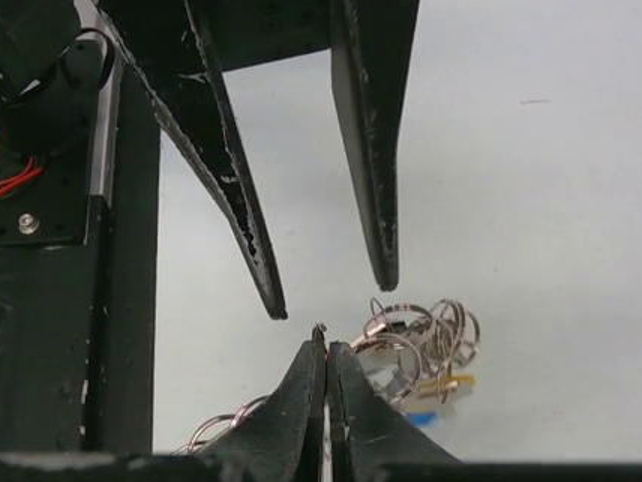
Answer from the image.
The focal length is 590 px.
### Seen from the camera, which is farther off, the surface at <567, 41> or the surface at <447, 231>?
The surface at <567, 41>.

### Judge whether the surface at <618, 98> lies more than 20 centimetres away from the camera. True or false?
True.

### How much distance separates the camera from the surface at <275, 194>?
About 44.9 centimetres.

